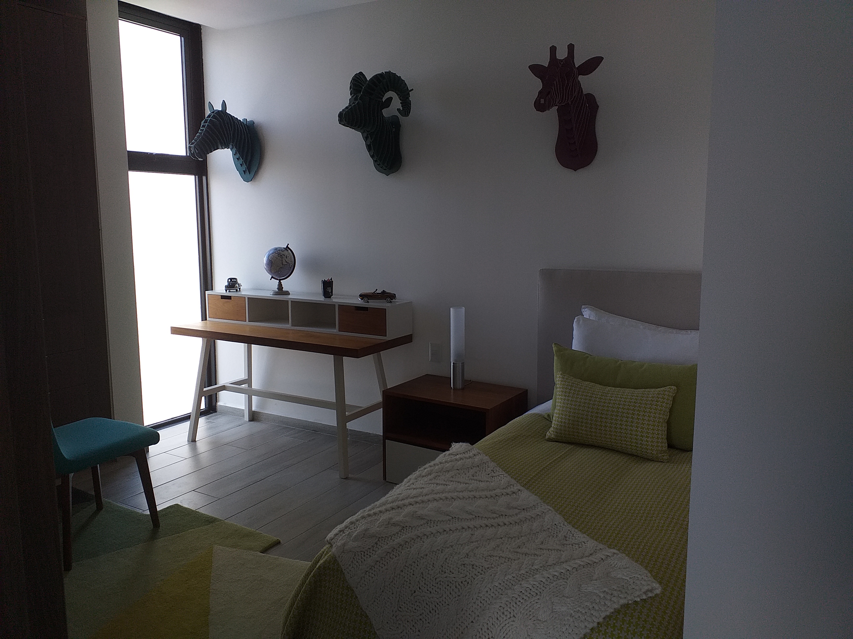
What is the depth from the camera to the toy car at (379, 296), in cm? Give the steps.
Edge pixels: (358, 295), (396, 296)
True size across the view ≈ 22.4 cm
Apparent size = √((396 - 358)² + (296 - 295)²) = 38 px
Focal length ≈ 640 px
Distance from the camera = focal length · true size / apparent size = 640 · 22.4 / 38 = 377.3 cm
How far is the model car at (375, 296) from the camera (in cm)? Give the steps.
Edge pixels: (358, 295), (396, 296)
True size across the view ≈ 22.4 cm
Apparent size = √((396 - 358)² + (296 - 295)²) = 38 px
Distance from the camera = focal length · true size / apparent size = 640 · 22.4 / 38 = 377.3 cm
